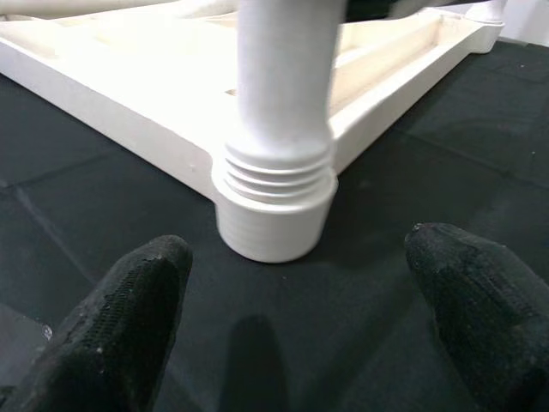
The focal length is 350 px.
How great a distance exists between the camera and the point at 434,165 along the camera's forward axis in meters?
0.250

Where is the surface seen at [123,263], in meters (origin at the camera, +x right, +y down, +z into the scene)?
(-0.033, 0.012, 0.075)

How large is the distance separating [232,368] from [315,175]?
0.078 metres

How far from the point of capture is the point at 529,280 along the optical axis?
0.064 m

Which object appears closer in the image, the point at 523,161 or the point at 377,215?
the point at 377,215

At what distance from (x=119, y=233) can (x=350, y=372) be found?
0.125 meters

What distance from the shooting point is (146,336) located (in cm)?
6.9

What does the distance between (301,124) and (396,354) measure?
0.096 metres

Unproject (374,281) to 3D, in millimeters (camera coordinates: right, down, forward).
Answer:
(45, 35, 163)

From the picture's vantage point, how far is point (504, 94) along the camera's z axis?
1.244 feet

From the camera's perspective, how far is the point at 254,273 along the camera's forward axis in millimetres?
159

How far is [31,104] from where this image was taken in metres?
0.273

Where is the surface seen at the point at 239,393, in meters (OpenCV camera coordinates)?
(-0.013, 0.064, 0.119)

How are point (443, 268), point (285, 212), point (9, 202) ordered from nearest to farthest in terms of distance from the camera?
point (443, 268)
point (285, 212)
point (9, 202)

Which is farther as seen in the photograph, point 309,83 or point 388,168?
point 388,168

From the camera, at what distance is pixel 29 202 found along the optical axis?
188 mm

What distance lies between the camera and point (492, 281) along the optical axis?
6.7 centimetres

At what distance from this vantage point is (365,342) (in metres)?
0.139

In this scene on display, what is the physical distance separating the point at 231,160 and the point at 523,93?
403mm

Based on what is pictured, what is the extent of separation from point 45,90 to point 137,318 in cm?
27.5

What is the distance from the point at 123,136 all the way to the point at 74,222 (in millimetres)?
73

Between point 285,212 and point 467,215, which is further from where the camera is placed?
point 467,215

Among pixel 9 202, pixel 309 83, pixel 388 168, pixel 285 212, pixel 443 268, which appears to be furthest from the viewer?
pixel 388 168
